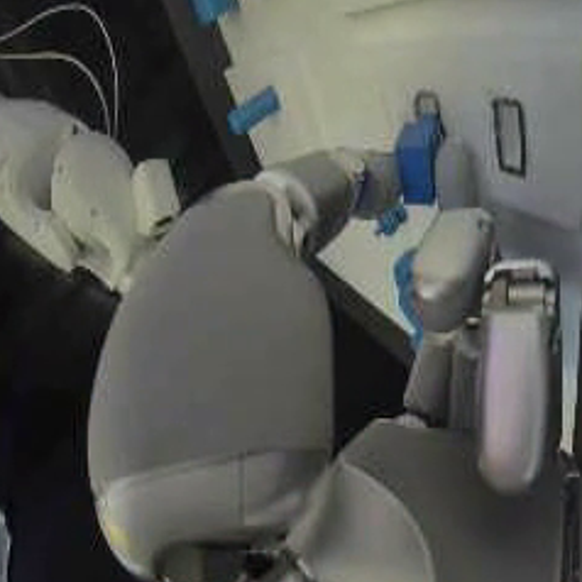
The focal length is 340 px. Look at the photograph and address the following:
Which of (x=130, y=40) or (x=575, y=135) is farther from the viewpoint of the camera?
(x=130, y=40)

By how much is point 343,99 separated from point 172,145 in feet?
1.975

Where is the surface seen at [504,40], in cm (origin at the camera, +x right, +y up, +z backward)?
(6.3, 6.2, -7.4)

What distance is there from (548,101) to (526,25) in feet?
0.066

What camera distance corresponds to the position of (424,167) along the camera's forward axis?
0.115 m

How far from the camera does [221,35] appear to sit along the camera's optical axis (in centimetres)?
32.1

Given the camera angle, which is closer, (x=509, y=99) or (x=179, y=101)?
(x=509, y=99)

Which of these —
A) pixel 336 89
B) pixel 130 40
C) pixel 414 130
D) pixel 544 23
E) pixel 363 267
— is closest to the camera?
pixel 544 23

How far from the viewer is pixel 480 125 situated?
3.86 inches

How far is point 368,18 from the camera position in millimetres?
123

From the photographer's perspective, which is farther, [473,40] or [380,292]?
[380,292]

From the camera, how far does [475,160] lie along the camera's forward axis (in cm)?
10.8

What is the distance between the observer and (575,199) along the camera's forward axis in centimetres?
7.8

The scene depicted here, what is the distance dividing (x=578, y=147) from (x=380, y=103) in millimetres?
96

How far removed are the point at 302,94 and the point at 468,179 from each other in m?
0.144

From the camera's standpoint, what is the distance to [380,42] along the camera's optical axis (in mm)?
124

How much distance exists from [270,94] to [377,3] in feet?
0.443

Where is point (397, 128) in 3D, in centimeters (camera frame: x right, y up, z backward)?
(4.8, 6.2, -14.3)

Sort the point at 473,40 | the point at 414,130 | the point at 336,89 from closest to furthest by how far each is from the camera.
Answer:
the point at 473,40 < the point at 414,130 < the point at 336,89

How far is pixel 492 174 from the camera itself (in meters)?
0.105

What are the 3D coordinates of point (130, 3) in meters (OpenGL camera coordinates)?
(-0.330, 0.401, -0.509)

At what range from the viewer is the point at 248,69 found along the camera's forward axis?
0.276 meters

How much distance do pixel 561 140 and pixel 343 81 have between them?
12.0 centimetres
